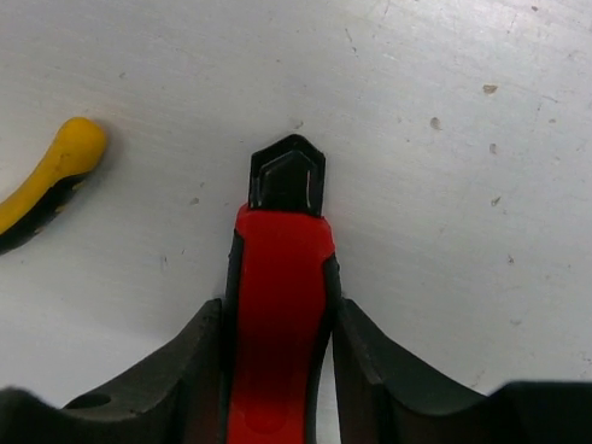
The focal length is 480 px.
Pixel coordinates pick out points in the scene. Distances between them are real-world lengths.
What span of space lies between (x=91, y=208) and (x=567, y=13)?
0.13 meters

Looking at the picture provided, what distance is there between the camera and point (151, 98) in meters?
0.12

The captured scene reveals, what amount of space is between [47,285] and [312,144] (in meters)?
0.09

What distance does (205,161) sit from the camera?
0.414ft

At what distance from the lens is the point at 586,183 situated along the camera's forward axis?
0.13m

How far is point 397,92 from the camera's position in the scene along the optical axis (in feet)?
0.39

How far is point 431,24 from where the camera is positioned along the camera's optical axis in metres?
0.11

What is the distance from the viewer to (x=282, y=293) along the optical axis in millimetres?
120

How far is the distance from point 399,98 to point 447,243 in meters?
0.04

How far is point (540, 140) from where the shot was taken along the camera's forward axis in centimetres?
12.5

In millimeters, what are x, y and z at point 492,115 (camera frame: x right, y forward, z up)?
(50, 122, 27)

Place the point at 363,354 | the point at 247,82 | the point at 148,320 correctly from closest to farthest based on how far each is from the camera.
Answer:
the point at 363,354 → the point at 247,82 → the point at 148,320

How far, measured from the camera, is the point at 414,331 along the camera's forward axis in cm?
14.8

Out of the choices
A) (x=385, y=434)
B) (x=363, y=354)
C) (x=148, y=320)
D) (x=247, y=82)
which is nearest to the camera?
(x=385, y=434)

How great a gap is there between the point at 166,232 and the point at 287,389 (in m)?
0.06

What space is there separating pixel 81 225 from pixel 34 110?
3.3 cm

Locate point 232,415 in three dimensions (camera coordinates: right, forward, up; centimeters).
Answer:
(-1.8, 12.8, -5.3)

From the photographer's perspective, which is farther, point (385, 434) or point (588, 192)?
point (588, 192)

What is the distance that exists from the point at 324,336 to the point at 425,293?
0.04 metres

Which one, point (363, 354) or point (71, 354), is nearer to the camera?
point (363, 354)

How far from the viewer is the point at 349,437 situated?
4.16 inches

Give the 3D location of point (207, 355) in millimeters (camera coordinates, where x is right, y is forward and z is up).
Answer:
(-20, 104, -30)

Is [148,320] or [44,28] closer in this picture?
[44,28]
